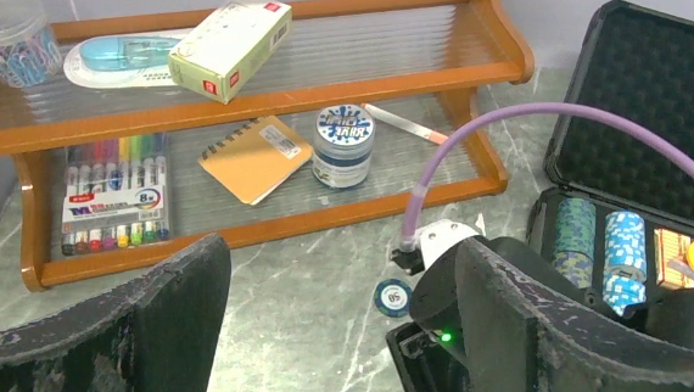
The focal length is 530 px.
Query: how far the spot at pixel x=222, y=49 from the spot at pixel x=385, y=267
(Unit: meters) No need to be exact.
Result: ~0.27 m
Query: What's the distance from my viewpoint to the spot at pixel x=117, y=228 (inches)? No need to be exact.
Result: ~20 in
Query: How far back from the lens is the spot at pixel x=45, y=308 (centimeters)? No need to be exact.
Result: ~49 cm
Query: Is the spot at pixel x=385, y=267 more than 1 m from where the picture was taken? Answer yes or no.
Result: no
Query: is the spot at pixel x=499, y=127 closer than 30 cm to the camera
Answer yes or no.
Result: no
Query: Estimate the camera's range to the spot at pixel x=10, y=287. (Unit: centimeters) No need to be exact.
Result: ~50 cm
